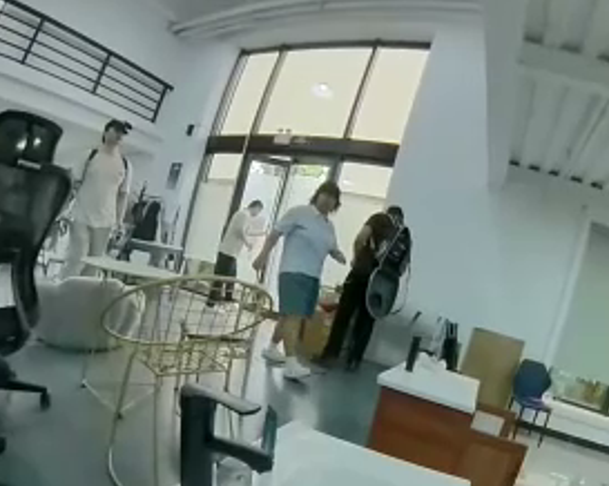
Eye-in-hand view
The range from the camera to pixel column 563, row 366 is 276 cm.
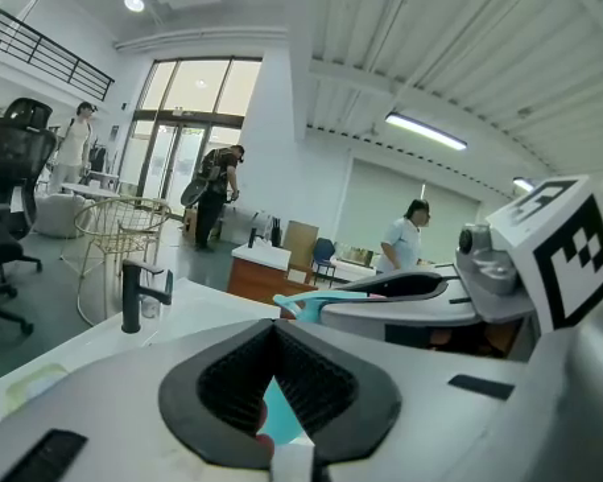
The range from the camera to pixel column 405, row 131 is 284 cm.
